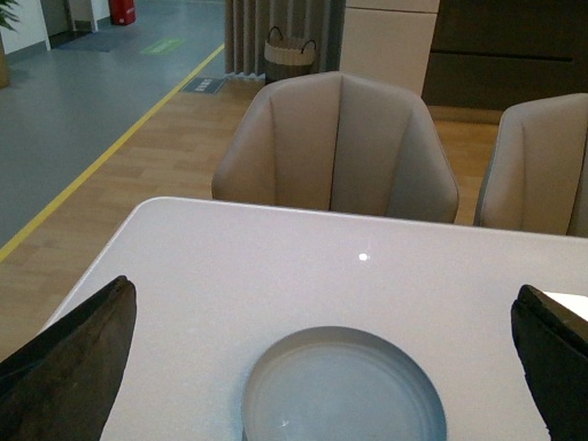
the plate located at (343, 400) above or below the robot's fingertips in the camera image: below
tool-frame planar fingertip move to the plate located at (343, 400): right: 57 millimeters, then down: 341 millimeters
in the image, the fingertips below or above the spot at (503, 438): above
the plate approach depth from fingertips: 223 millimeters
